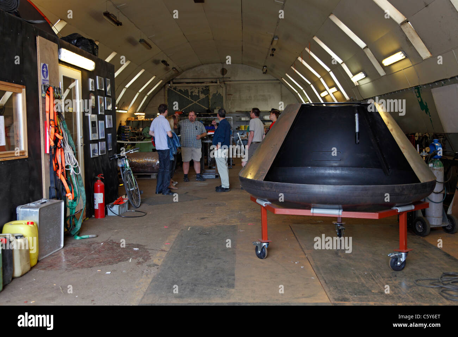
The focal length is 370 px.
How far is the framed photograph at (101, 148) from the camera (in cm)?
618.0
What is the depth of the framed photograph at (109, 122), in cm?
654.7
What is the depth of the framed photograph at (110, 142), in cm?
655.5
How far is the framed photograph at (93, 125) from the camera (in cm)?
585.2
